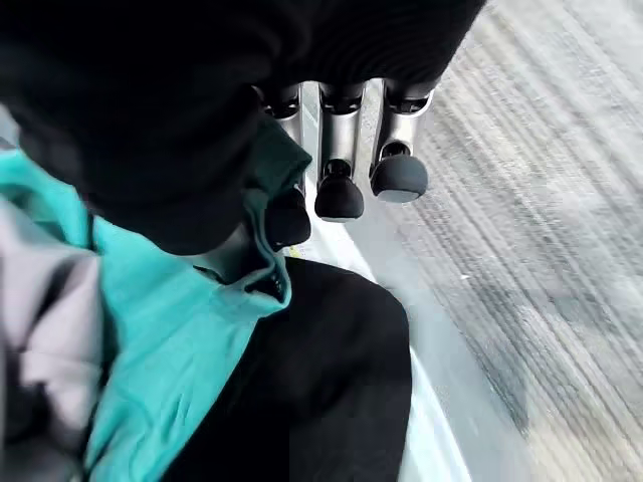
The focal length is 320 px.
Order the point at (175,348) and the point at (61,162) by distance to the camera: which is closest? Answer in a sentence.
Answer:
I'd say the point at (61,162).
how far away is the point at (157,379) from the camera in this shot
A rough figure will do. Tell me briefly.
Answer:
11 cm or so.
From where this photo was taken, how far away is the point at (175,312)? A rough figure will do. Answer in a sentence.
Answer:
It's 13 cm away.
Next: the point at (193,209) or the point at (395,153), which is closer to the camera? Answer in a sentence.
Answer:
That's the point at (193,209).
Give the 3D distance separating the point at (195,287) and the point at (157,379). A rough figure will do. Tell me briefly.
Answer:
roughly 4 cm
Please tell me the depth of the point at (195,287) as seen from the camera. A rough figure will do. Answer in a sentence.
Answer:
It's roughly 13 cm from the lens.
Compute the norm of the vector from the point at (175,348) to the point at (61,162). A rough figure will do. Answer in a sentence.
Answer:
My estimate is 9 cm.
